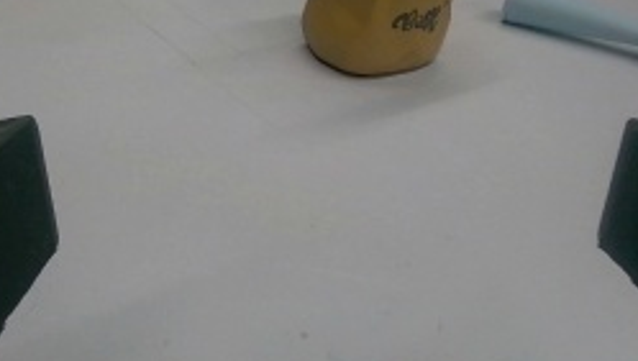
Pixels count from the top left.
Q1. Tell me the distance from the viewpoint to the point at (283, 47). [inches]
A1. Around 12.9 in.

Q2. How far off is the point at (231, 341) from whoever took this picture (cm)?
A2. Around 16.1 cm.

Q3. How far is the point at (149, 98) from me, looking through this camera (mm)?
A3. Around 263 mm.

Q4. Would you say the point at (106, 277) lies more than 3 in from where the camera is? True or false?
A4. True.

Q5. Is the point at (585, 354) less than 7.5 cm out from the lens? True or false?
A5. False.

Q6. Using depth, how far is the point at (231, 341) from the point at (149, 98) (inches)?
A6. Around 5.7 in.

